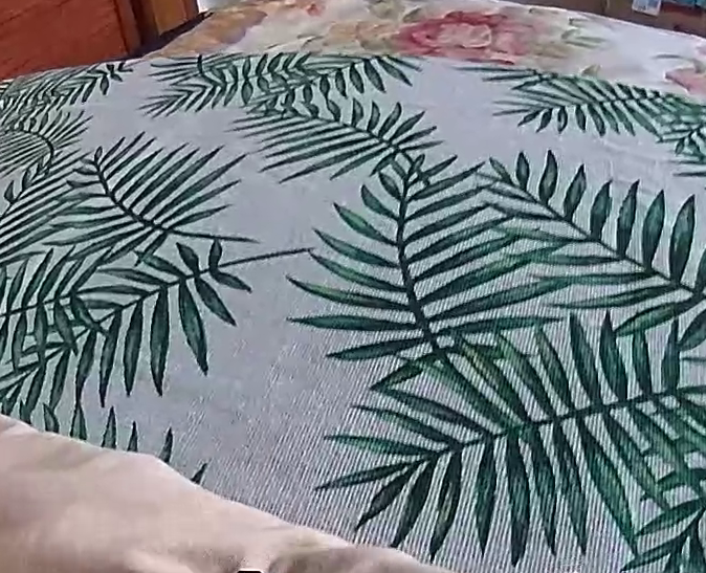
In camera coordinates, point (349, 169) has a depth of 254 mm.
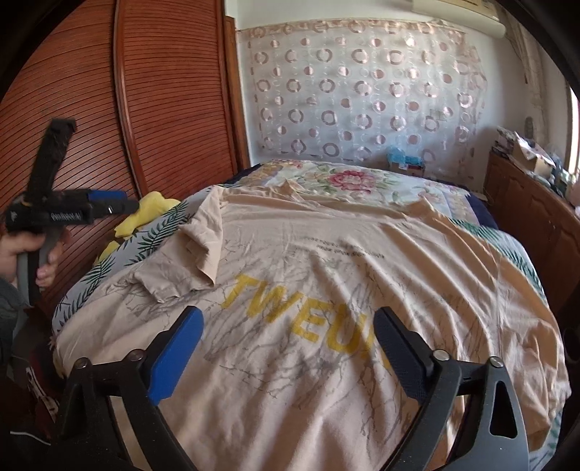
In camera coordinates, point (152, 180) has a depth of 819 mm.
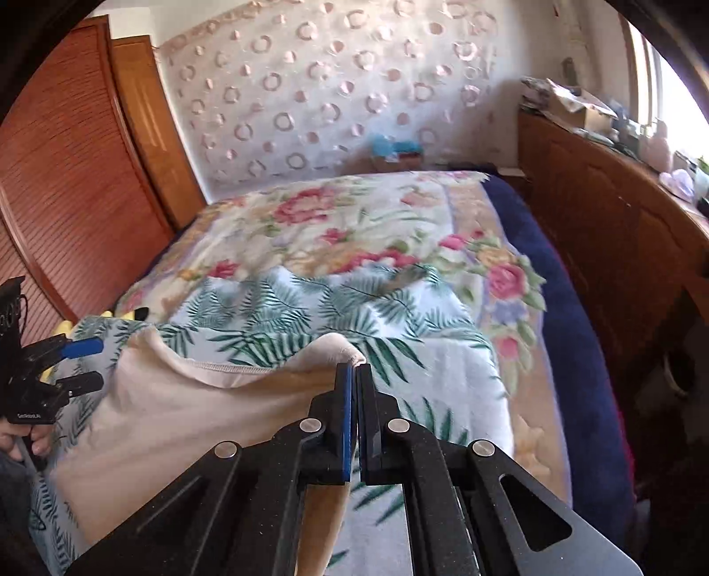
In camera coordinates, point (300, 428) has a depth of 76 mm.
